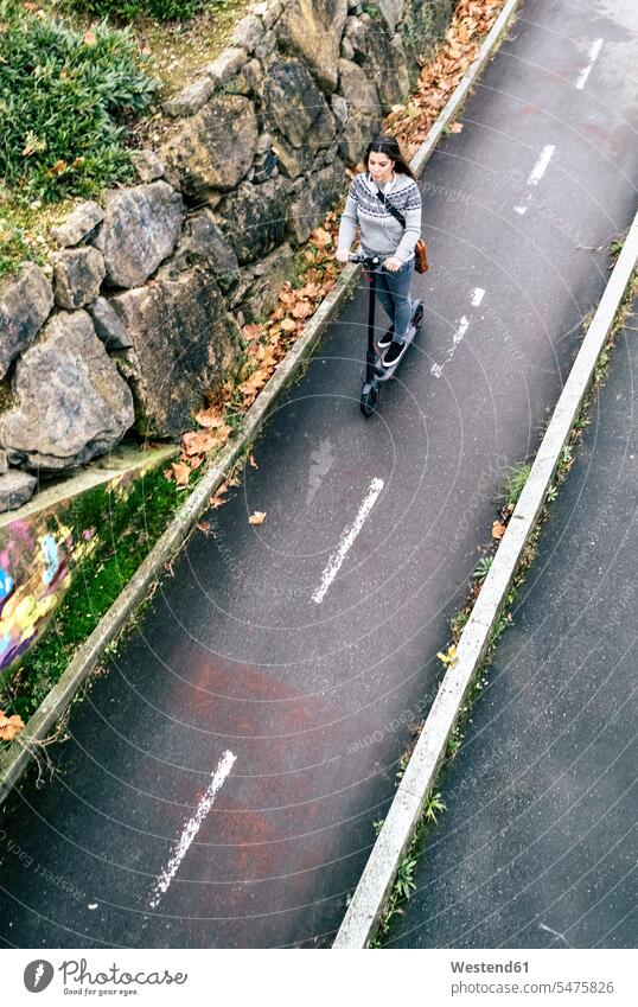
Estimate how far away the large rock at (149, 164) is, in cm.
802.3
